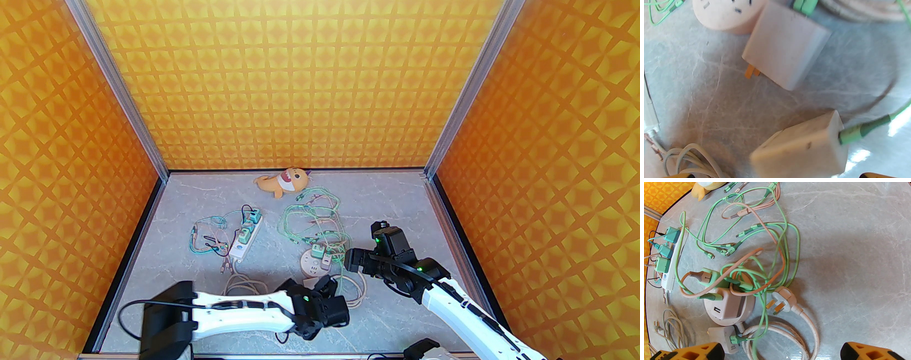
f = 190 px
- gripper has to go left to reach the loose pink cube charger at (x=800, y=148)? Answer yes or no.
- no
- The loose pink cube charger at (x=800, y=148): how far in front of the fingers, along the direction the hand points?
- roughly 0.5cm
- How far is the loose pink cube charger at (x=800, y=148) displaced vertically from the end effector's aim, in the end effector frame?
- up by 1.6cm
